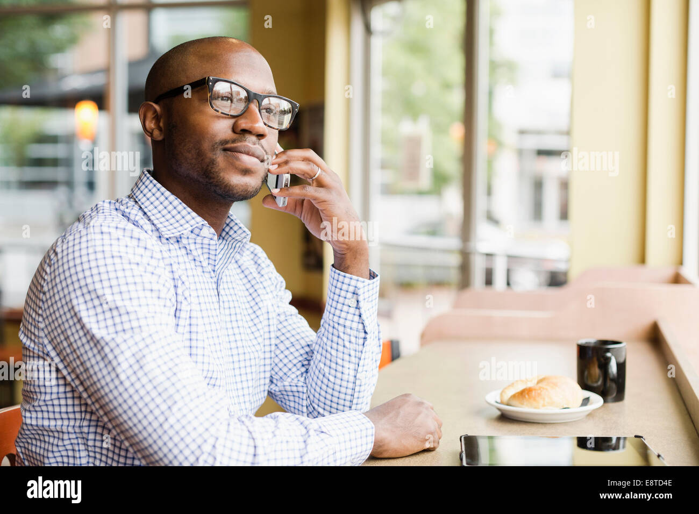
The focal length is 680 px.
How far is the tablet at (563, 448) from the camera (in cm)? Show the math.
Edges: (460, 449), (653, 450)
Real span ≈ 30.5 cm
Apparent span = √((653 - 460)² + (450 - 449)²) = 193 px
Depth = focal length · real span / apparent span = 680 · 30.5 / 193 = 107.5 cm
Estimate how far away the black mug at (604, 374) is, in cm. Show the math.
Edges: (604, 339), (604, 402)
Real span ≈ 14.0 cm
Apparent span = 402 - 339 = 63 px
Depth = focal length · real span / apparent span = 680 · 14.0 / 63 = 151.1 cm
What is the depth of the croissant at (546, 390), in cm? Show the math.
Edges: (500, 392), (582, 392)
Real span ≈ 16.8 cm
Apparent span = 582 - 500 = 82 px
Depth = focal length · real span / apparent span = 680 · 16.8 / 82 = 139.3 cm
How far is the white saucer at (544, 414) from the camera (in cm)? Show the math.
Edges: (486, 402), (603, 402)
Real span ≈ 23.3 cm
Apparent span = 603 - 486 = 117 px
Depth = focal length · real span / apparent span = 680 · 23.3 / 117 = 135.4 cm
